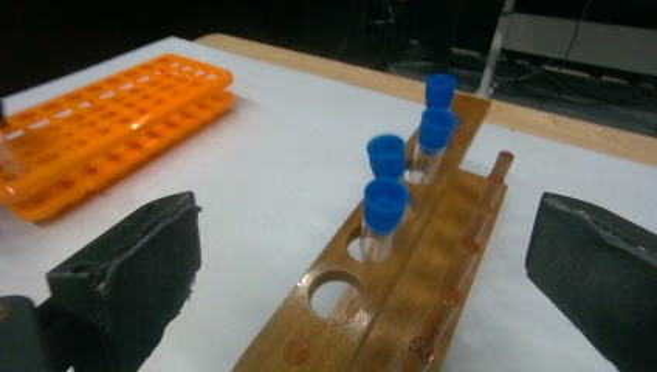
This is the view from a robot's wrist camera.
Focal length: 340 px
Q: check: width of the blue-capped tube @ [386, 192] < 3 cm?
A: yes
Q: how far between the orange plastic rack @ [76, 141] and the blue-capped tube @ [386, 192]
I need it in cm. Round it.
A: approx. 30 cm
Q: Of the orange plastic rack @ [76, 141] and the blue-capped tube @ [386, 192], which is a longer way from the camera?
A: the orange plastic rack
